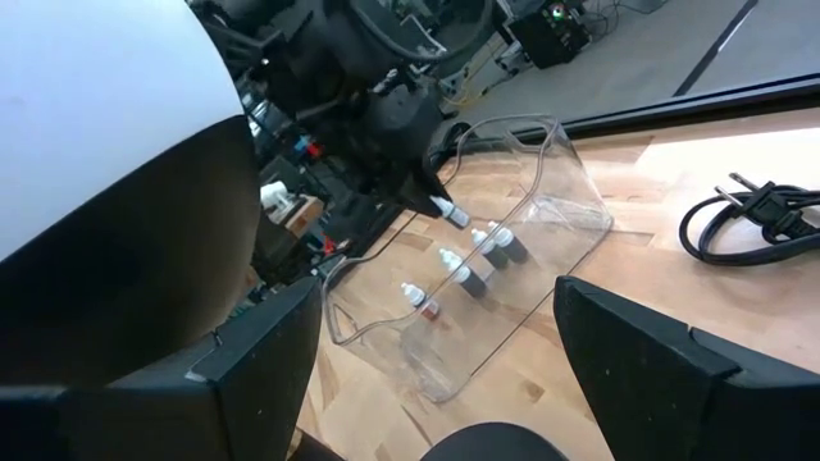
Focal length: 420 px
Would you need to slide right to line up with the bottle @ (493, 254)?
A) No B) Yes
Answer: B) Yes
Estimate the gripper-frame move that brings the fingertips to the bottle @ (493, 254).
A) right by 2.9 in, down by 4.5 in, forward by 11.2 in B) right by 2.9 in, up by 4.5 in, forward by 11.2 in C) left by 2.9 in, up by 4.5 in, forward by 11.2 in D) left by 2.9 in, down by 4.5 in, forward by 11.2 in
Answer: A) right by 2.9 in, down by 4.5 in, forward by 11.2 in
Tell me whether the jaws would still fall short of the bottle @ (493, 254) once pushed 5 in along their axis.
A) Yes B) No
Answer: A) Yes
